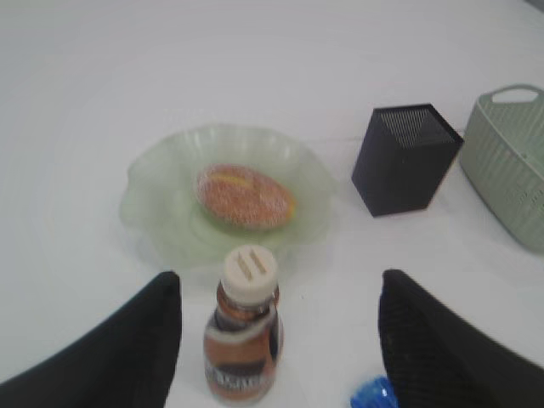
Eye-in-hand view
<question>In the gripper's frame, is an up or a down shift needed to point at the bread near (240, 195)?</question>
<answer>down</answer>
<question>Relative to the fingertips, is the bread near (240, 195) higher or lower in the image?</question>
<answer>higher</answer>
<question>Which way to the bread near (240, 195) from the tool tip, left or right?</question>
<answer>left</answer>
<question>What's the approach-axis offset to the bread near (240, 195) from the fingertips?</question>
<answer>11.3 in</answer>
